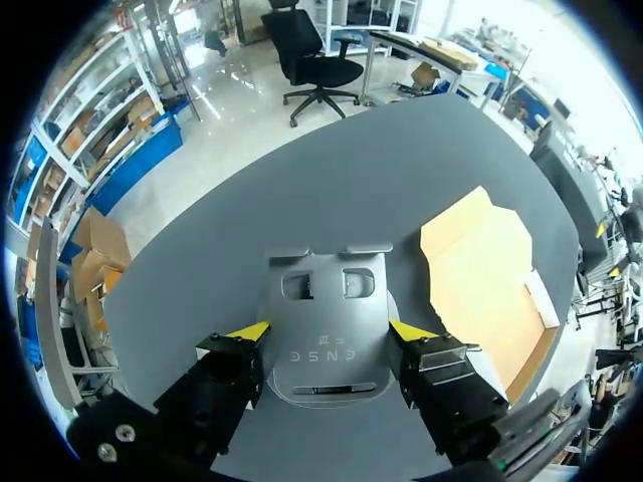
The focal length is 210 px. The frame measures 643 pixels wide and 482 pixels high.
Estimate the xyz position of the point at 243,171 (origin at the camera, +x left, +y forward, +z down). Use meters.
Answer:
(0.155, 0.335, -0.137)

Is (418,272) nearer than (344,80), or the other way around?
(418,272)

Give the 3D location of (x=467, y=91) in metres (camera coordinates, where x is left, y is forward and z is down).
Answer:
(-2.050, 1.989, -2.347)

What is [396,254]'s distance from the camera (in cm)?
28.6

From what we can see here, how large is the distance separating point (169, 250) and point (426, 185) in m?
0.456

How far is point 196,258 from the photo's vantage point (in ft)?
0.908

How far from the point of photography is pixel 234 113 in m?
1.516

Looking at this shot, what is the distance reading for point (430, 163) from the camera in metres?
0.353

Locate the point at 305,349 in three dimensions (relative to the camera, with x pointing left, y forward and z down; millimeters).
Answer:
(12, 96, 51)

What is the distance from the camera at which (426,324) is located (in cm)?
25.1

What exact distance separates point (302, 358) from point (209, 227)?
11.12 inches

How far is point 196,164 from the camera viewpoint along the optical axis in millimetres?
1293

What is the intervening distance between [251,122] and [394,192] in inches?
66.24

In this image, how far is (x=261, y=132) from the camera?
1.407 meters

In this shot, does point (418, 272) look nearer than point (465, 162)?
Yes

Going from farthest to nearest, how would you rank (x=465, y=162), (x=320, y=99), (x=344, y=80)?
(x=320, y=99) > (x=344, y=80) > (x=465, y=162)

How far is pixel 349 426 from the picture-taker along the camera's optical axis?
7.93 inches

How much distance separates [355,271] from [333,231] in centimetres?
19.1

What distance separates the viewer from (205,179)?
1242mm

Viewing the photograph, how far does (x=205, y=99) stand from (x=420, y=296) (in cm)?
276.5

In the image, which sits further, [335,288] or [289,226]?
[289,226]

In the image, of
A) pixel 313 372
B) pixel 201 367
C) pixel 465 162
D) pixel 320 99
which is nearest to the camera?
pixel 201 367
